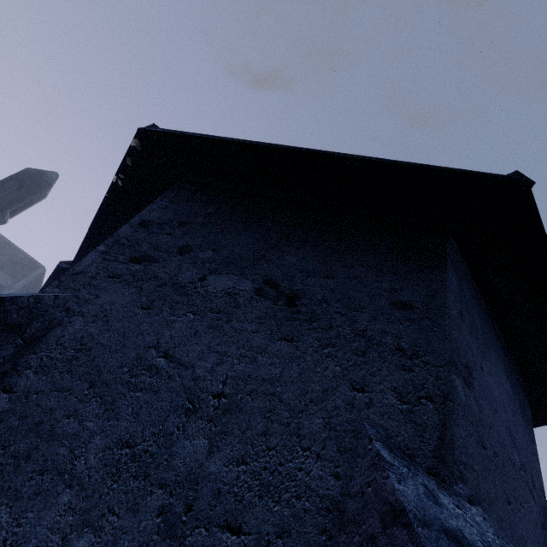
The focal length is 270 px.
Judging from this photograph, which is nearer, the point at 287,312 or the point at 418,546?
the point at 418,546

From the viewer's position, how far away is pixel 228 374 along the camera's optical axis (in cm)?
189

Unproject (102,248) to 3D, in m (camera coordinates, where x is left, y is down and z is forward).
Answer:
(1.80, -0.26, 2.87)

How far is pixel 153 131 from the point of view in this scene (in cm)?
320

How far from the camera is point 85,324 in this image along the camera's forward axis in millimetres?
2227

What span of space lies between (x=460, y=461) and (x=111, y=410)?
2.18m

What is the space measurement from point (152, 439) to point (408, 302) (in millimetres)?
2057

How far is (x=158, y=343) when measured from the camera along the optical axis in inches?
81.9

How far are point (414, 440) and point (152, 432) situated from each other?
1552 mm

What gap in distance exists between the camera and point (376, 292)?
2.31m

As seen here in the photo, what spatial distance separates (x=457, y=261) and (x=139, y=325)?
307 cm

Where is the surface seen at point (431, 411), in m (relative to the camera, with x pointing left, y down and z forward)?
(-0.97, 0.85, 1.68)

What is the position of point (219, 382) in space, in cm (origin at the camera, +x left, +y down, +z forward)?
(37, 74, 186)

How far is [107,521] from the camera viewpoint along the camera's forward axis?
1.40 metres

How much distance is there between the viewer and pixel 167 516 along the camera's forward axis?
4.60ft

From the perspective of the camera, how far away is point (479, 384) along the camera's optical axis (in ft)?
7.55

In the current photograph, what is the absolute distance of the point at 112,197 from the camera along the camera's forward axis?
4.55 meters

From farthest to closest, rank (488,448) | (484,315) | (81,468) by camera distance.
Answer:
(484,315)
(488,448)
(81,468)

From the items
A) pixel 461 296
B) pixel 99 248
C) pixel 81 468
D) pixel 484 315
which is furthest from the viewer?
pixel 484 315

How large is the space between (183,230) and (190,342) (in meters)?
1.41

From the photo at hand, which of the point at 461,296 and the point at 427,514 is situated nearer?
the point at 427,514

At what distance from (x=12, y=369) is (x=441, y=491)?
112 inches

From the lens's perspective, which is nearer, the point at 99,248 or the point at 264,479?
the point at 264,479
